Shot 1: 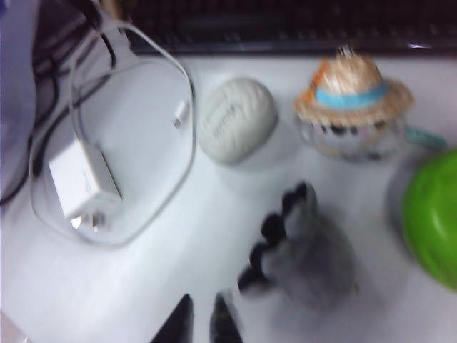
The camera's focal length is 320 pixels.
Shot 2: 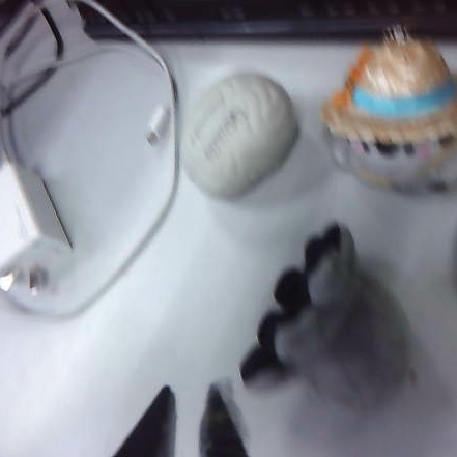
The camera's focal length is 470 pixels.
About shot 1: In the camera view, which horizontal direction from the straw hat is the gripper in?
Left.
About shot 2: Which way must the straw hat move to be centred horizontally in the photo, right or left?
Left.
